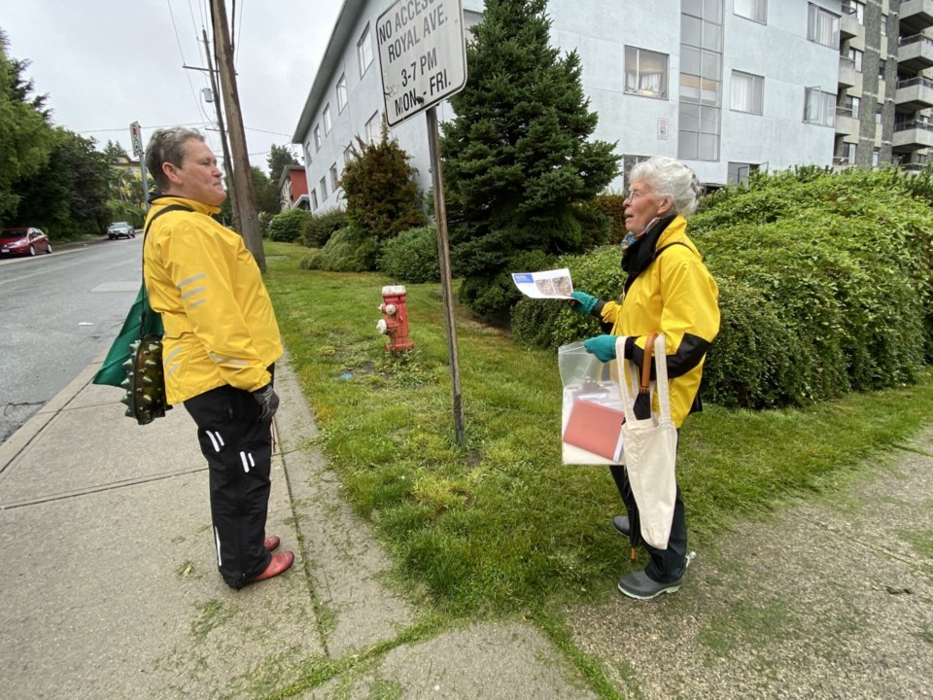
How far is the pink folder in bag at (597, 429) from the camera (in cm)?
214.5
